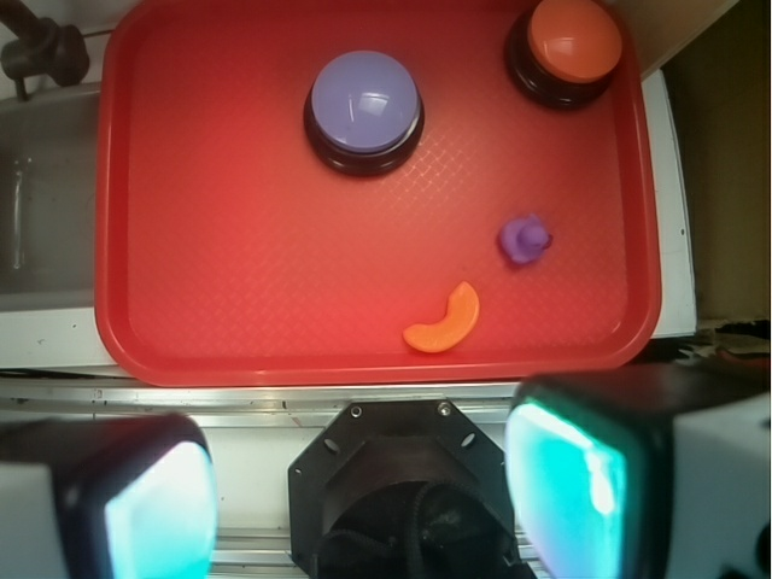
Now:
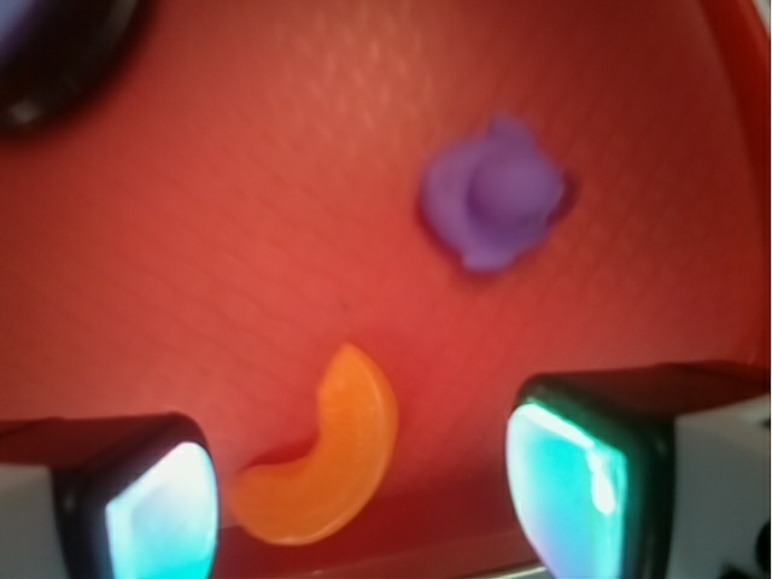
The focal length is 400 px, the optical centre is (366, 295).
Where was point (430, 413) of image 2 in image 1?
[488, 314]
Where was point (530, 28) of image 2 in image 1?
[546, 185]
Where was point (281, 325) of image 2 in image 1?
[440, 269]
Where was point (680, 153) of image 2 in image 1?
[594, 239]
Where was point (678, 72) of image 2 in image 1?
[599, 210]
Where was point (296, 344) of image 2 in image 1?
[444, 277]
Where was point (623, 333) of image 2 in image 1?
[563, 300]
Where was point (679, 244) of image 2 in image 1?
[589, 272]
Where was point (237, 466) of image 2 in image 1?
[410, 321]
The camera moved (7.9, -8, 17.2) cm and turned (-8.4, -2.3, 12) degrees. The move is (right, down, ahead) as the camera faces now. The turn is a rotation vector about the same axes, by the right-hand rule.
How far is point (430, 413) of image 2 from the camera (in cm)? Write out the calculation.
Match in image 1: (488, 314)
Lens distortion: small
With the camera's turn undone = (488, 314) rotated by (8.4, 2.3, -12) degrees = (502, 227)
Shift in y = 227 - 413 = -186 px
Pixels from centre = 227 - 295 = -68 px
Depth = (focal length · move down - pixels from centre · move ahead) / shift = (400 · (-8) - (-68) · 17.2) / (-186) = (-3200 - (-1169.6)) / (-186) = -2030.4 / (-186) = 10.9 cm
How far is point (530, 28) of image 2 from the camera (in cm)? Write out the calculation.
Match in image 1: (546, 185)
Lens distortion: too large to triangulate
Depth by eye ≈ 10.2 cm
